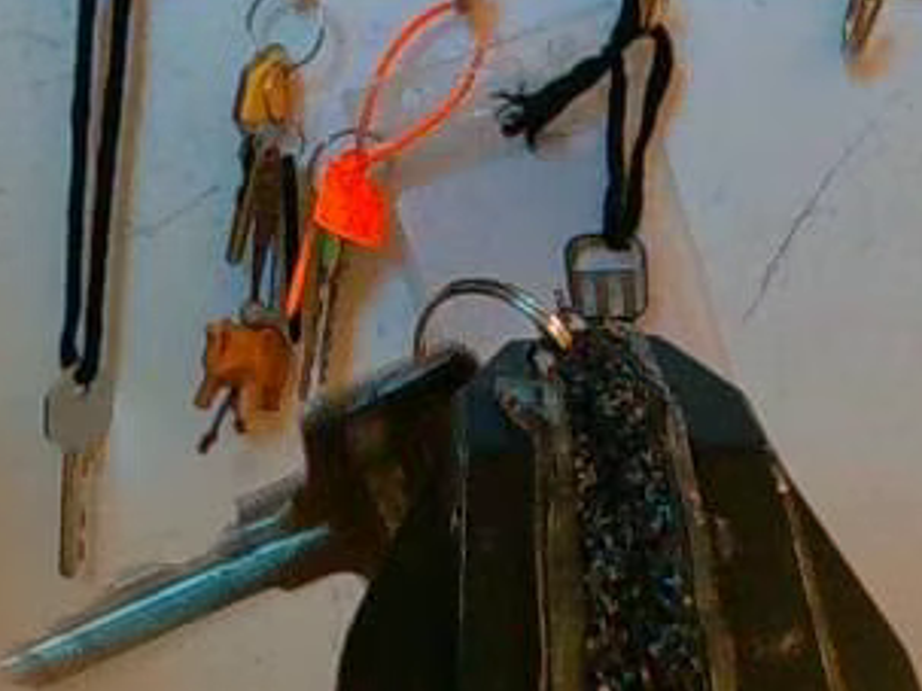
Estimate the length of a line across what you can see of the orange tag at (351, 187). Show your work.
True size ≈ 1.8 cm
Endpoints: (351, 150), (351, 242)
Apparent size = 242 − 150 = 92 px
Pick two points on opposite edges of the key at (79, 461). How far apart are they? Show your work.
True size ≈ 4.5 cm
Endpoints: (79, 388), (79, 570)
Apparent size = 570 − 388 = 182 px
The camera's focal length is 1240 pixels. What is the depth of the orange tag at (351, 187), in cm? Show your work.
Depth = focal length × true size ÷ apparent size = 1240 × 1.8 ÷ 92 = 24.3 cm
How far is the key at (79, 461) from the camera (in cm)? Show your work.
Depth = focal length × true size ÷ apparent size = 1240 × 4.5 ÷ 182 = 30.7 cm
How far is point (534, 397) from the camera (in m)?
0.093
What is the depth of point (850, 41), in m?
0.248
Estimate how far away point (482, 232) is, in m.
0.266
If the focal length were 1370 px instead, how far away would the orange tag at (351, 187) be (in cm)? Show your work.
Depth = focal length × true size ÷ apparent size = 1370 × 1.8 ÷ 92 = 26.8 cm
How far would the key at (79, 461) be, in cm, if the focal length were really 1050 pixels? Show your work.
Depth = focal length × true size ÷ apparent size = 1050 × 4.5 ÷ 182 = 26.0 cm
